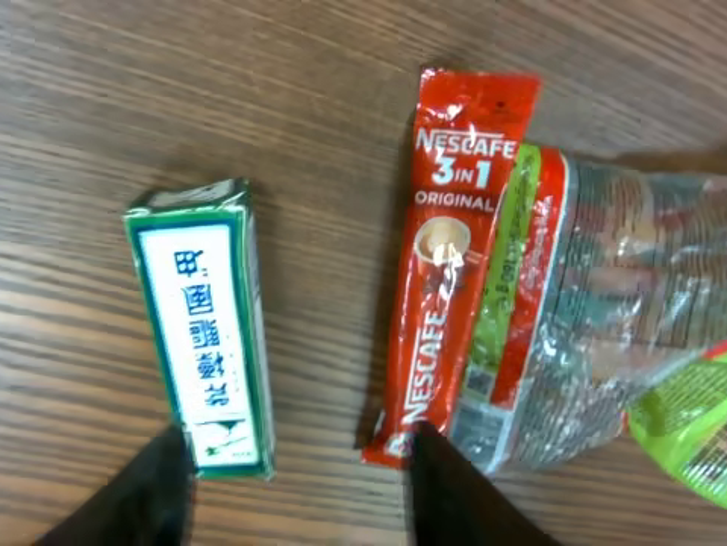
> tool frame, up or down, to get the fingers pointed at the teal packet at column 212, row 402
down
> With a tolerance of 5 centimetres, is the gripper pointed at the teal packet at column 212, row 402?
yes
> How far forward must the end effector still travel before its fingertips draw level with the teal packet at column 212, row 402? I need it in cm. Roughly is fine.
about 4 centimetres
